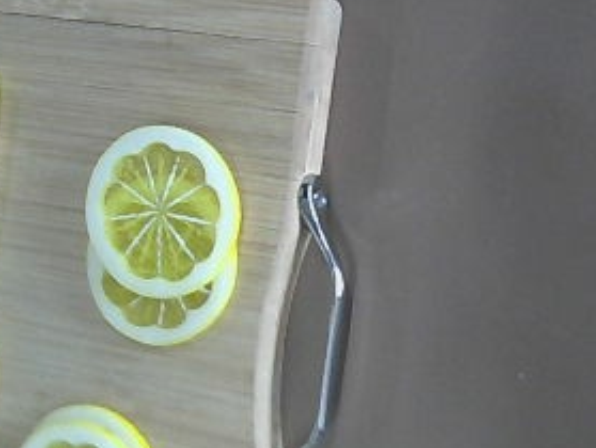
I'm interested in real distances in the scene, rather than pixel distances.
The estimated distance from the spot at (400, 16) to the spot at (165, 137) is 9.0 cm.
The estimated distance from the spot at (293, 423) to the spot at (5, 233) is 12.8 cm.
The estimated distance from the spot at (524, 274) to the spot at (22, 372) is 18.7 cm.
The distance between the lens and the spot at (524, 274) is 31.3 cm.
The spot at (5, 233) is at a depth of 38.2 cm.
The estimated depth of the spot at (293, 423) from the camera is 34.5 cm.
